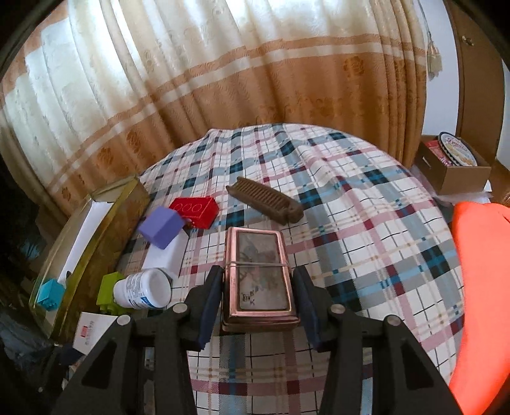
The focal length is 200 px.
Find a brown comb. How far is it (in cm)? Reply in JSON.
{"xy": [264, 199], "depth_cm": 19.6}
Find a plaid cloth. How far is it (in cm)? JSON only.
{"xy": [372, 238], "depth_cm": 13.6}
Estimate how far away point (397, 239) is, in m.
0.12
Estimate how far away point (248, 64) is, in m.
0.38
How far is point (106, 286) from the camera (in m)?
0.15
